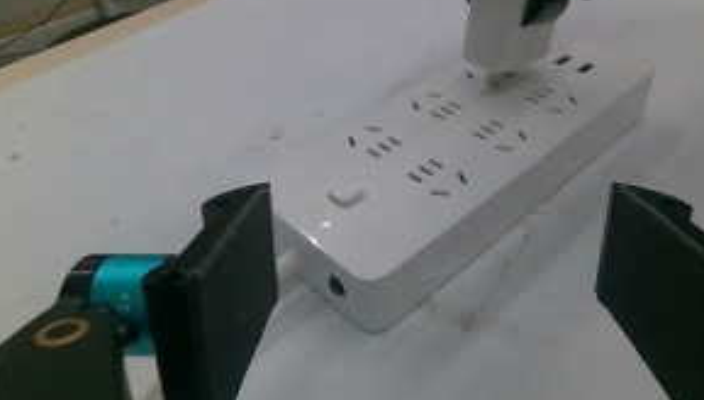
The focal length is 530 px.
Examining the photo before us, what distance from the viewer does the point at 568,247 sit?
22.2 centimetres

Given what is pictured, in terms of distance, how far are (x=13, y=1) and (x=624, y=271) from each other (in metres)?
1.970

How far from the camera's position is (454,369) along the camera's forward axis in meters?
0.183

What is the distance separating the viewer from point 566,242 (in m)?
0.223

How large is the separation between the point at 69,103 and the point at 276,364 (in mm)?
261

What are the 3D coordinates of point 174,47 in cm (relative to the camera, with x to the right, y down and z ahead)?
(-13.4, -11.6, 41.7)

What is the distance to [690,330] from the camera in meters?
0.077

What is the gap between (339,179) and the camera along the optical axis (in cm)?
22.4

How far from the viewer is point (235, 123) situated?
0.324 m

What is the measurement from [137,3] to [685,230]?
110.39 inches

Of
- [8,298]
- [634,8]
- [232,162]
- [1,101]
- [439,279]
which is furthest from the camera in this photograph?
[634,8]

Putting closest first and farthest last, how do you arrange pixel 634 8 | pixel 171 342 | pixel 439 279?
pixel 171 342 → pixel 439 279 → pixel 634 8

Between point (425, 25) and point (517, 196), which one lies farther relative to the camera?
point (425, 25)

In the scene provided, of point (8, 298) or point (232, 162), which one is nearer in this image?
point (8, 298)

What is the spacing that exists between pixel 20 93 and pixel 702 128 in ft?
1.418

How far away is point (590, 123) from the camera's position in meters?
0.244

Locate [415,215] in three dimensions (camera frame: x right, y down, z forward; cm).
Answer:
(2.5, 0.6, 20.2)

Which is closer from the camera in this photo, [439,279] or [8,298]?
[439,279]

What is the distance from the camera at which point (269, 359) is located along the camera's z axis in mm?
194

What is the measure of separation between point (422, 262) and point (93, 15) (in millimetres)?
2472

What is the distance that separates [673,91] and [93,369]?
34.7 cm

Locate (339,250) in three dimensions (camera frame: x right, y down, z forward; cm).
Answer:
(-0.4, 1.8, 19.2)

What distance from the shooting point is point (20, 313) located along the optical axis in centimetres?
22.4
